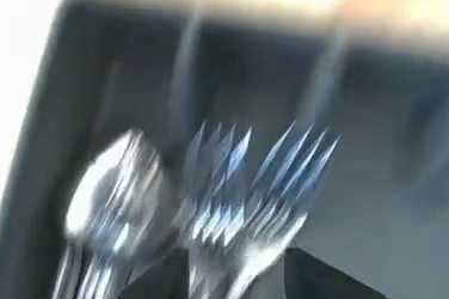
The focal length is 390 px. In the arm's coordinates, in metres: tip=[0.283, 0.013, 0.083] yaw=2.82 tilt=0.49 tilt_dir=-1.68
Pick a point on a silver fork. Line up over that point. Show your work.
Silver fork: at (244, 223)
Spot straight below the gripper: (244, 257)
Offset right in the image ≈ 0.001 m
Offset up in the image ≈ 0.016 m
Image right, in the arm's axes = (cos(yaw), sin(yaw)) = (cos(2.82), sin(2.82)) = (-0.949, 0.316)
Image up, in the arm's axes = (-sin(yaw), cos(yaw)) = (-0.316, -0.949)
Move = offset right × image right + offset up × image up = 0.001 × (-0.949, 0.316) + 0.016 × (-0.316, -0.949) = (-0.006, -0.015) m
Goal = tip + move = (0.283, 0.013) + (-0.006, -0.015) = (0.277, -0.002) m
Length of the move = √((-0.006)² + (-0.015)²) = 0.016 m
Lined up before moving (within 0.02 m)? 0.016 < 0.02, so yes
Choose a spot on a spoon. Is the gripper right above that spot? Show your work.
Spoon: at (122, 205)
Spot straight below the gripper: (244, 257)
Offset right in the image ≈ -0.058 m
Offset up in the image ≈ 0.025 m
Image right, in the arm's axes = (cos(yaw), sin(yaw)) = (cos(2.82), sin(2.82)) = (-0.949, 0.316)
Image up, in the arm's axes = (-sin(yaw), cos(yaw)) = (-0.316, -0.949)
Move = offset right × image right + offset up × image up = -0.058 × (-0.949, 0.316) + 0.025 × (-0.316, -0.949) = (0.047, -0.042) m
Goal = tip + move = (0.283, 0.013) + (0.047, -0.042) = (0.330, -0.029) m
Length of the move = √(0.047² + (-0.042)²) = 0.063 m
Lined up (within 0.02 m)? 0.063 ≥ 0.02, so no
